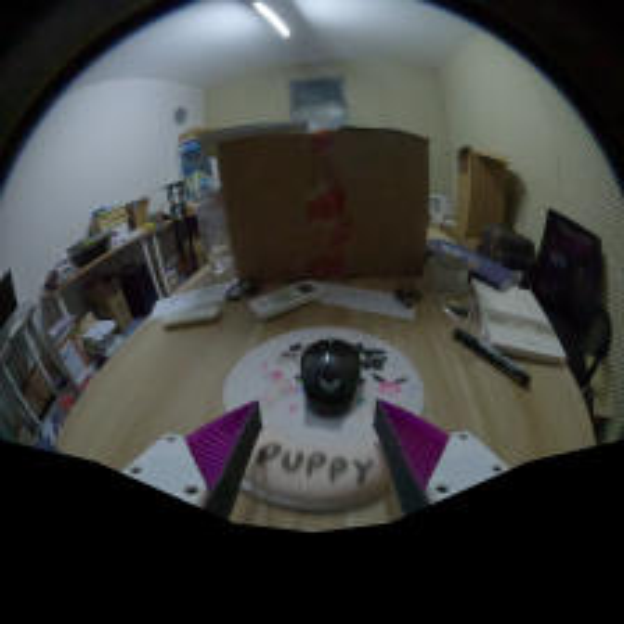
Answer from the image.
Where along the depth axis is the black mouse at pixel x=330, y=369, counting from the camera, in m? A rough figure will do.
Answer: From the viewpoint of this photo, the black mouse at pixel x=330, y=369 is 0.24 metres away.
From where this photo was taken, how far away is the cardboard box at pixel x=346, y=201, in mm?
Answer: The cardboard box at pixel x=346, y=201 sits 431 millimetres from the camera.
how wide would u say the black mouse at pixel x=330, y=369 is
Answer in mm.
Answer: The width of the black mouse at pixel x=330, y=369 is 58 millimetres.
